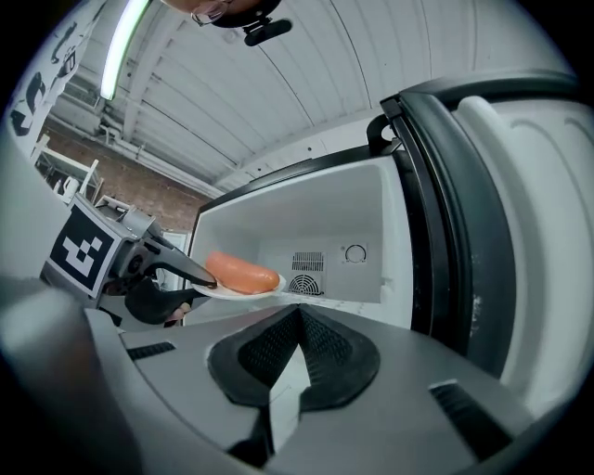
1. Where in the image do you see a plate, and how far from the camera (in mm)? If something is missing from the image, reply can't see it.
(239, 296), 149 mm
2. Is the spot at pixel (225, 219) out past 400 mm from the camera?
No.
